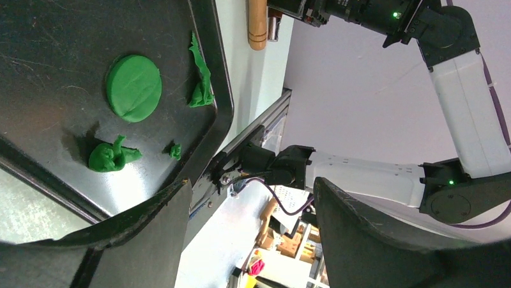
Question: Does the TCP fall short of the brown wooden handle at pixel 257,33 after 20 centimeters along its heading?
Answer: Yes.

